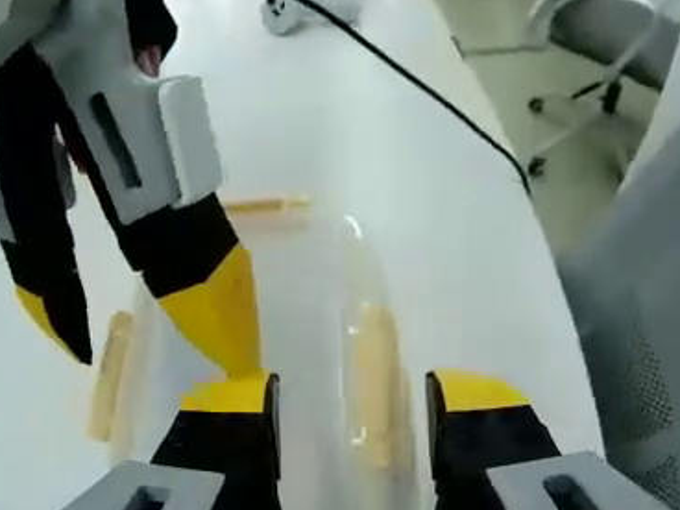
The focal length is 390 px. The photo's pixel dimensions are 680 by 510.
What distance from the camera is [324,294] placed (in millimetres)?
233

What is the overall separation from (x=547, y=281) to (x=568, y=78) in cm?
165.3

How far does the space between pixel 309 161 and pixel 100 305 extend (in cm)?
19.7

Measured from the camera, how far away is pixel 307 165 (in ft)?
0.962

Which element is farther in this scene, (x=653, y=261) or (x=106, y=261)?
(x=106, y=261)

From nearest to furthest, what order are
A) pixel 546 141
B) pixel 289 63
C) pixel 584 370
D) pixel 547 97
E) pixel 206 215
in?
1. pixel 206 215
2. pixel 584 370
3. pixel 289 63
4. pixel 546 141
5. pixel 547 97

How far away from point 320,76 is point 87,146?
0.316 meters

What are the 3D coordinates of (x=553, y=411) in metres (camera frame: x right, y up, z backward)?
(0.108, -0.086, -0.171)

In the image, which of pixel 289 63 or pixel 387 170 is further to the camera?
pixel 289 63

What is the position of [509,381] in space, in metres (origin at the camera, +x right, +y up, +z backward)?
(0.087, -0.069, -0.186)

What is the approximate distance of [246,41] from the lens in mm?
435

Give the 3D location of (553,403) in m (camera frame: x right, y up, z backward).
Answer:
(0.109, -0.082, -0.173)

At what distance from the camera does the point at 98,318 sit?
0.809 ft

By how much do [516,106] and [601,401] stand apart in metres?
1.441

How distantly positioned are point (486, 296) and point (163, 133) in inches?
7.44

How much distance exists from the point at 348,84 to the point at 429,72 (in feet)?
0.259

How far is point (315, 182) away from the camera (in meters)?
0.283

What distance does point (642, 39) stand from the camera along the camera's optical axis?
62.3 cm

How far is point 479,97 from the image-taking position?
0.306 m

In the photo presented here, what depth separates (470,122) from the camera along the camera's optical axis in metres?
0.280

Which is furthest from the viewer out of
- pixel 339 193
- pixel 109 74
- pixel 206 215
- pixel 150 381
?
pixel 339 193

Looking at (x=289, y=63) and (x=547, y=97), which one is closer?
(x=289, y=63)

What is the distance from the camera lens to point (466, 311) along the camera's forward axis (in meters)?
0.212
